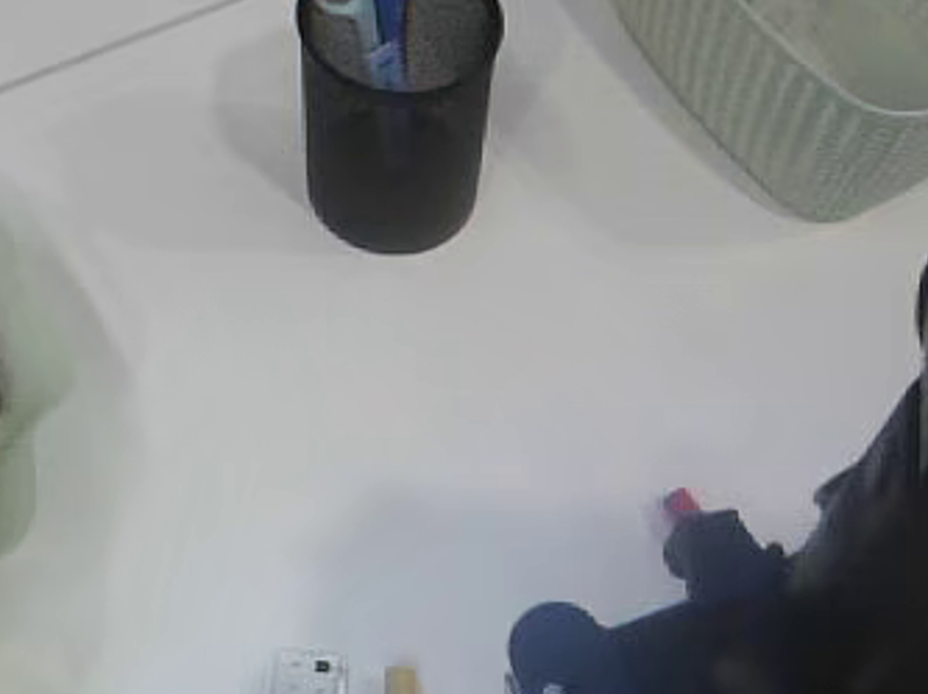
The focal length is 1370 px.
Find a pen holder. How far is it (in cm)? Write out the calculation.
Pixel: (397, 104)
Edge pixels: (305, 106), (488, 94)
Size in the image = √((488 − 305)² + (106 − 94)²) = 183 px
Actual size ≈ 7.5 cm
Depth = focal length × actual size ÷ size in the image = 1370 × 7.5 ÷ 183 = 56.1 cm
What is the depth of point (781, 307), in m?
0.627
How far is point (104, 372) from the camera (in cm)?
58.9
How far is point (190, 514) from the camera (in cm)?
56.6
